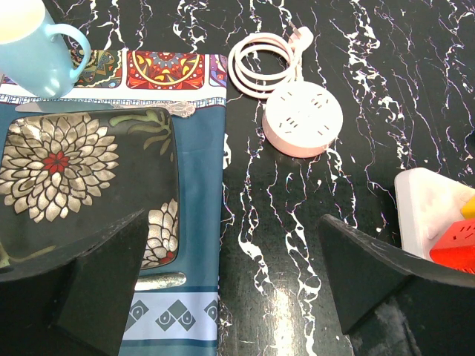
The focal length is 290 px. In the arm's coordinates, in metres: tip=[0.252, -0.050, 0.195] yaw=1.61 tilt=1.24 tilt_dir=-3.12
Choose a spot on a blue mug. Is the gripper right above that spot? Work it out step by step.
Blue mug: pixel (35, 57)
Spot straight below the gripper: (225, 259)
Gap right in the picture ~ -0.215 m
Gap up in the picture ~ 0.203 m
Picture right, in the arm's axes = (cos(yaw), sin(yaw)) = (cos(1.61), sin(1.61)) = (-0.039, 0.999)
Picture up, in the arm's axes = (-sin(yaw), cos(yaw)) = (-0.999, -0.039)
Move = gap right * picture right + gap up * picture up = -0.215 * (-0.039, 0.999) + 0.203 * (-0.999, -0.039) = (-0.194, -0.223) m
Goal = tip + move = (0.252, -0.050) + (-0.194, -0.223) = (0.058, -0.273) m
Length of the move = sqrt((-0.194)**2 + (-0.223)**2) = 0.296 m
Lined up (within 0.02 m)? 0.296 >= 0.02, so no
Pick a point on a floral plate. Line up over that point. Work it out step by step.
Floral plate: pixel (78, 170)
Spot straight below the gripper: (225, 259)
Gap right in the picture ~ -0.176 m
Gap up in the picture ~ 0.097 m
Picture right, in the arm's axes = (cos(yaw), sin(yaw)) = (cos(1.61), sin(1.61)) = (-0.039, 0.999)
Picture up, in the arm's axes = (-sin(yaw), cos(yaw)) = (-0.999, -0.039)
Move = gap right * picture right + gap up * picture up = -0.176 * (-0.039, 0.999) + 0.097 * (-0.999, -0.039) = (-0.090, -0.180) m
Goal = tip + move = (0.252, -0.050) + (-0.090, -0.180) = (0.162, -0.230) m
Length of the move = sqrt((-0.090)**2 + (-0.180)**2) = 0.201 m
Already lined up (within 0.02 m)? 0.201 >= 0.02, so no
